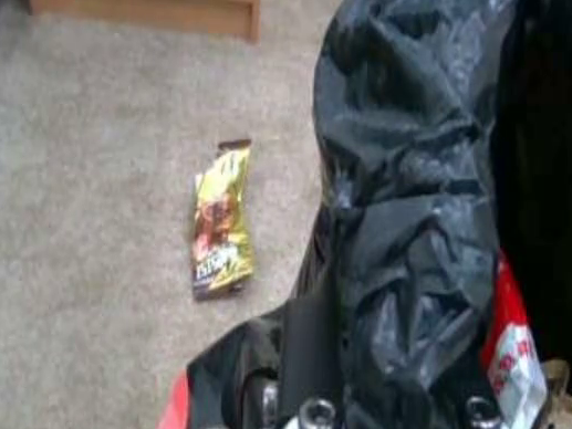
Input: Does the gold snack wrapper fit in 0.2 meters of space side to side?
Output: Yep.
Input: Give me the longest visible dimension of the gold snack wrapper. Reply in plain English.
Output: It measures roughly 0.178 meters.
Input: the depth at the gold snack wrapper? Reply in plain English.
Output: It's about 0.682 meters away.
